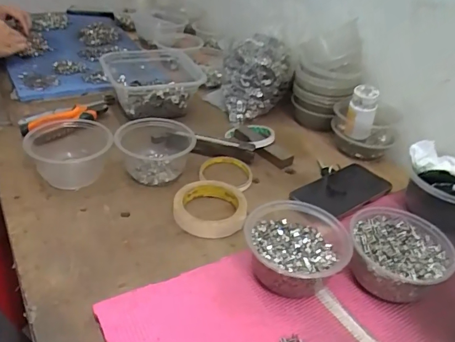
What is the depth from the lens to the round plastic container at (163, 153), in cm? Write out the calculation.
Opposite edges: (114, 141), (196, 141)
True size across the view ≈ 12.7 cm
Apparent size = 196 - 114 = 82 px
Focal length ≈ 420 px
Depth = focal length * true size / apparent size = 420 * 12.7 / 82 = 65.0 cm
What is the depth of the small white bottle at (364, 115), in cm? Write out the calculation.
Opposite edges: (368, 85), (356, 140)
True size across the view ≈ 9.3 cm
Apparent size = sqrt((368 - 356)^2 + (140 - 85)^2) = 56 px
Depth = focal length * true size / apparent size = 420 * 9.3 / 56 = 69.8 cm
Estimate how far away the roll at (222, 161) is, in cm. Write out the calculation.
Opposite edges: (201, 165), (252, 179)
True size across the view ≈ 8.4 cm
Apparent size = sqrt((252 - 201)^2 + (179 - 165)^2) = 53 px
Depth = focal length * true size / apparent size = 420 * 8.4 / 53 = 66.6 cm
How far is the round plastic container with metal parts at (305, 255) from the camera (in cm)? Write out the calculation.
Opposite edges: (246, 242), (352, 242)
True size across the view ≈ 12.2 cm
Apparent size = 352 - 246 = 106 px
Depth = focal length * true size / apparent size = 420 * 12.2 / 106 = 48.3 cm
